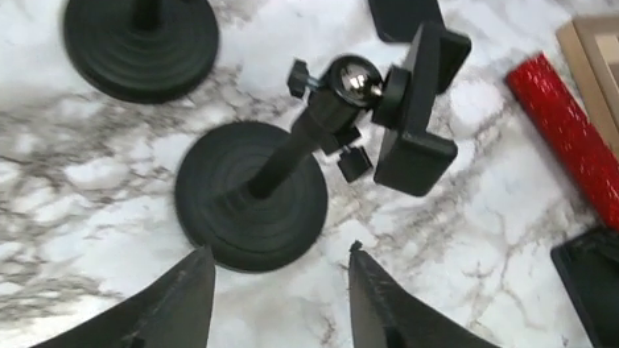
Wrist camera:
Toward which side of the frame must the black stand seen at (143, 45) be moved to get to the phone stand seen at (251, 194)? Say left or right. Right.
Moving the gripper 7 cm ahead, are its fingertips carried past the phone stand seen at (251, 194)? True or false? False.
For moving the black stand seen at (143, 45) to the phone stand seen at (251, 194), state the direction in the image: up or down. Down.
